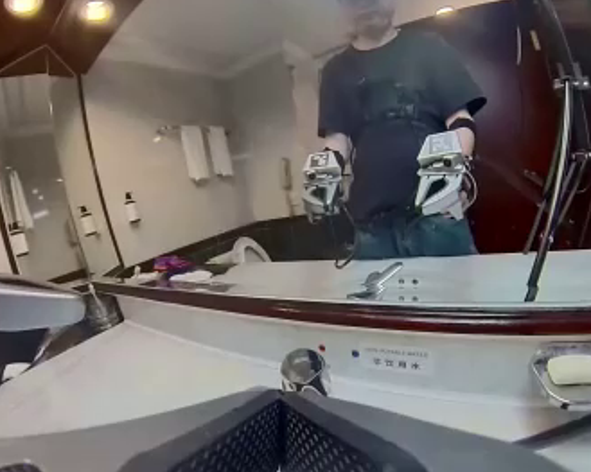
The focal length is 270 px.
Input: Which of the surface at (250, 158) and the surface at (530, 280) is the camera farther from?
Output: the surface at (250, 158)
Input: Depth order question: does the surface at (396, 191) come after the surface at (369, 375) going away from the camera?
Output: yes
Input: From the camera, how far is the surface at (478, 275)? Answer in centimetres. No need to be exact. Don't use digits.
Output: sixty-two centimetres
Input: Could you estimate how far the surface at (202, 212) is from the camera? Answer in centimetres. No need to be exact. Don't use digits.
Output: one hundred eighty centimetres
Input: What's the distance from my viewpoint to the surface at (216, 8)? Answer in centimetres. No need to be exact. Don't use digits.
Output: one hundred thirty-four centimetres
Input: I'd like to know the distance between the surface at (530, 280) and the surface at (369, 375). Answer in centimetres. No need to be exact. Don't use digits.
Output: twenty-nine centimetres
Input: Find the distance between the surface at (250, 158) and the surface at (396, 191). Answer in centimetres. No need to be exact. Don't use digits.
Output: one hundred fifty centimetres
